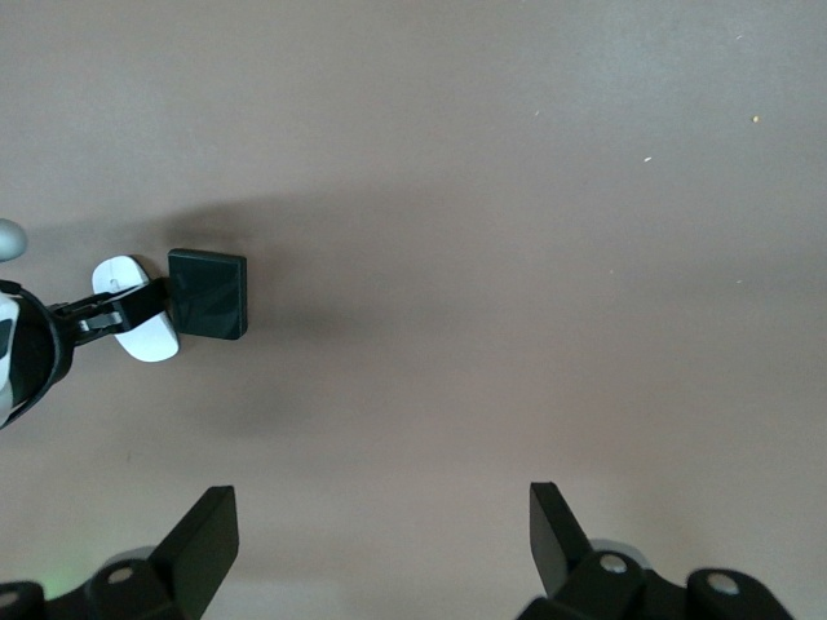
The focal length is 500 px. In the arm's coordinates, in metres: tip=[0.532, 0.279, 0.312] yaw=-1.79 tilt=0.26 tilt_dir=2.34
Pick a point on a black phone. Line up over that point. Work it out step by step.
Black phone: at (208, 280)
Where the gripper would land: (450, 267)
Gap right in the image ≈ -0.225 m
Gap up in the image ≈ -0.013 m
Image right, in the arm's axes = (cos(yaw), sin(yaw)) = (cos(-1.79), sin(-1.79)) = (-0.217, -0.976)
Image up, in the arm's axes = (-sin(yaw), cos(yaw)) = (0.976, -0.217)
Move = gap right × image right + gap up × image up = -0.225 × (-0.217, -0.976) + (-0.013) × (0.976, -0.217) = (0.036, 0.222) m
Goal = tip + move = (0.532, 0.279) + (0.036, 0.222) = (0.568, 0.501) m
Distance to move = √(0.036² + 0.222²) = 0.225 m
Lined up before the move (within 0.02 m)? 0.225 ≥ 0.02, so no
